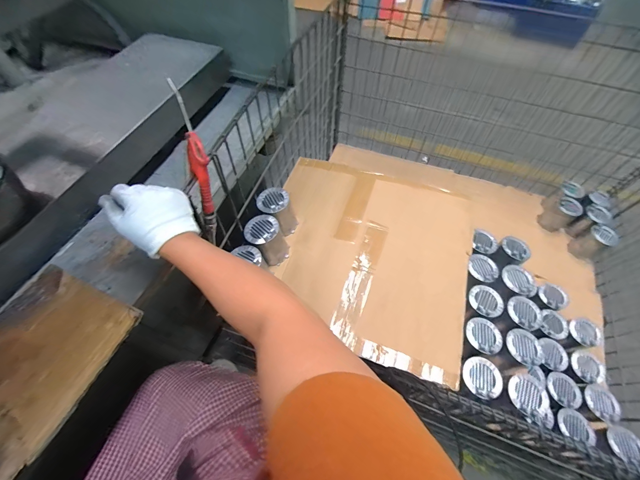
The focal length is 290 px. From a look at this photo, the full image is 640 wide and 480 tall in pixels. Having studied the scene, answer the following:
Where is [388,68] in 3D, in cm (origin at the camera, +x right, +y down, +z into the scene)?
(25.6, -63.7, 107.0)

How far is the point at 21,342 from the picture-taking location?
0.427 m

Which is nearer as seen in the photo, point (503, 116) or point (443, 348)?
point (443, 348)

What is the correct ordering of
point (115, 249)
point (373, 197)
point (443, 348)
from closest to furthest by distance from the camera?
point (115, 249) → point (443, 348) → point (373, 197)

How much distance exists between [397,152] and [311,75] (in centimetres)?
60.8

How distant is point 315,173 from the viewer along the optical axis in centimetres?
96.1

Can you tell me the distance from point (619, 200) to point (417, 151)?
761 millimetres

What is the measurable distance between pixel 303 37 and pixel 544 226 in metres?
1.140

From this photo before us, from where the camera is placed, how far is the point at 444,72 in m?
1.019

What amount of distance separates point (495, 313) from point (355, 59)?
981 mm

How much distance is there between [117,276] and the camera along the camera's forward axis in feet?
1.551

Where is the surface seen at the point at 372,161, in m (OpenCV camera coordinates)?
(0.243, -0.367, 1.339)

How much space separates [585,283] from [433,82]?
0.924 m

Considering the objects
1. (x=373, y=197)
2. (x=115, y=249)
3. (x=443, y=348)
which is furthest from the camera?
(x=373, y=197)

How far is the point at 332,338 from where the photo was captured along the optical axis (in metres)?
0.274

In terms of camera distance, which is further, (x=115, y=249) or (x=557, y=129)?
(x=557, y=129)

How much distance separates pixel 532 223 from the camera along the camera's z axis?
1.188m

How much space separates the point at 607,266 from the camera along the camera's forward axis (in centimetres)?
103.7

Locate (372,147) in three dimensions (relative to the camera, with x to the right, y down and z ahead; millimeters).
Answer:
(245, -433, 1353)

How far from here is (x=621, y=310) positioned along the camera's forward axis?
95.6 centimetres

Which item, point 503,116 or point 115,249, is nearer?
point 115,249

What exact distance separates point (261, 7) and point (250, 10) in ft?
0.136

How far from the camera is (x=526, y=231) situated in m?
1.200
